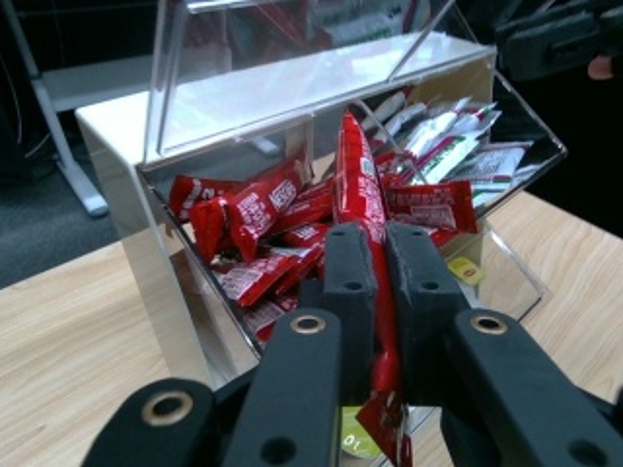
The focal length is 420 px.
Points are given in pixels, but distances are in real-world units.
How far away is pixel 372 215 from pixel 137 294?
380 millimetres

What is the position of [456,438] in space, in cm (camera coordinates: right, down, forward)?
(2.5, 3.5, 7.0)

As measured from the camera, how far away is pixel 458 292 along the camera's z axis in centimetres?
7.7

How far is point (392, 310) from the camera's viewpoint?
0.089 metres

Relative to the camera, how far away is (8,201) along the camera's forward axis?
161.2 centimetres

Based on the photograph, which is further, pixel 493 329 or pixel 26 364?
pixel 26 364

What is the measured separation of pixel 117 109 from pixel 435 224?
0.163m

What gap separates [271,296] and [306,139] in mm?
102

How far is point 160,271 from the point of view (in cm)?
20.7

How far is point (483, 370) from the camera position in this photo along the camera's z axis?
0.194ft

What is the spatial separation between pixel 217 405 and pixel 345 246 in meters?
0.044

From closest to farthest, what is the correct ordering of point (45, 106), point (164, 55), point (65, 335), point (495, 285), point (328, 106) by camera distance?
point (164, 55)
point (328, 106)
point (495, 285)
point (65, 335)
point (45, 106)

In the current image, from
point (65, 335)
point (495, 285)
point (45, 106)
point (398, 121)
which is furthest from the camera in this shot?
point (45, 106)

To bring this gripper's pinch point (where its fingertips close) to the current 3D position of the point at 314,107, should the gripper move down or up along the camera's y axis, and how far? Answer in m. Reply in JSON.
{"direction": "up", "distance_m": 0.069}

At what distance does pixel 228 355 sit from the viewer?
0.224 m

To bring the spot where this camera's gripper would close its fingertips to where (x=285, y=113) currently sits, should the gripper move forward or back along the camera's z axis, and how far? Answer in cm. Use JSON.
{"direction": "forward", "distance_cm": 8.3}

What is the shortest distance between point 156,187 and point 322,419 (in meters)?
0.145

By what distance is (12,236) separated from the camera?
1.466m

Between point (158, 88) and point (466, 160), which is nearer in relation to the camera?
point (158, 88)

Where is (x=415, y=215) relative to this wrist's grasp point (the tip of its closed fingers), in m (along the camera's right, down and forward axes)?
(0.041, -0.017, 0.110)

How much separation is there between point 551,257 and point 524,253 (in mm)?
33

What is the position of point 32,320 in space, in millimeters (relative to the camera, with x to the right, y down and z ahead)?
(-266, 83, 414)

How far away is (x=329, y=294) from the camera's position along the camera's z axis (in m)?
0.076

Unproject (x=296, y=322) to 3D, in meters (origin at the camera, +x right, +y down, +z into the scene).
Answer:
(-0.002, 0.015, 0.072)

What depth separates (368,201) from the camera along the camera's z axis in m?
0.130

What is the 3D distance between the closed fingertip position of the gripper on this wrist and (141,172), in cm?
10.3
